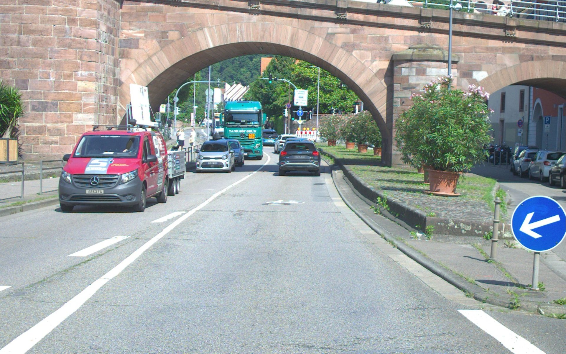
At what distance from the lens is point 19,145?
36.8m

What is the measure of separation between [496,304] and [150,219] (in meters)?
11.6

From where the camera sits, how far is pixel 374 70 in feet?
140

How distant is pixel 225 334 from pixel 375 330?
1330mm

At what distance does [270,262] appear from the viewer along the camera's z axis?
13.6 metres

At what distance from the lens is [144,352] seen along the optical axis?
780 cm

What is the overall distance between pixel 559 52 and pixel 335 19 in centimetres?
945

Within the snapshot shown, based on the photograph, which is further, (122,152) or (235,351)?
(122,152)

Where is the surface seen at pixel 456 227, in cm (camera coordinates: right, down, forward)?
(282, 87, 1624)

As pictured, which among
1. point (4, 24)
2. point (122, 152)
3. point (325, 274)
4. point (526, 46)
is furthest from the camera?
point (526, 46)

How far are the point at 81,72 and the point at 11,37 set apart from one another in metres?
2.92

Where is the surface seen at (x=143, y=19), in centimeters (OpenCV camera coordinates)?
(-591, -652, 4325)

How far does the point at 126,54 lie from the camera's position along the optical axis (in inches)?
1687

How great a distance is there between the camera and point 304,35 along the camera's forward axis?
42880 millimetres

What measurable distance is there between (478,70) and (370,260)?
29969 mm

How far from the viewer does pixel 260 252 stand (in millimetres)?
14802

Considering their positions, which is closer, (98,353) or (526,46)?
(98,353)

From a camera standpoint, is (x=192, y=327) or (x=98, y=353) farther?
(x=192, y=327)

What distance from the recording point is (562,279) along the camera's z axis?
40.4 feet

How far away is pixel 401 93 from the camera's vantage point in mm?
42650

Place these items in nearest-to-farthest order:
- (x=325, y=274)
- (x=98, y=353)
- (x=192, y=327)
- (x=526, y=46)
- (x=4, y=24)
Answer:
1. (x=98, y=353)
2. (x=192, y=327)
3. (x=325, y=274)
4. (x=4, y=24)
5. (x=526, y=46)

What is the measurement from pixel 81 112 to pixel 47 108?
1277 mm

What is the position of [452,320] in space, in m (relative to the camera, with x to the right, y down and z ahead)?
(1.58, 1.35, 9.31)
